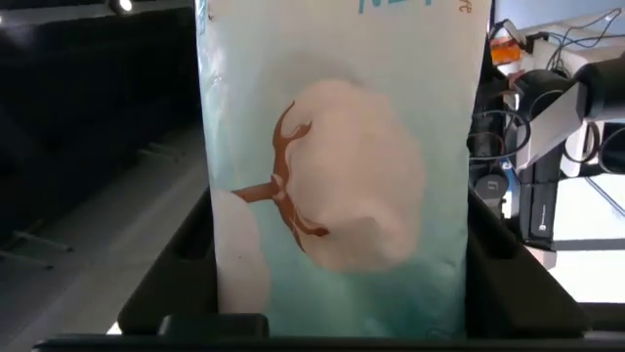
Can you tell how far the point at (495, 189) is from the camera?
a) 62.2 centimetres b) 28.8 centimetres
a
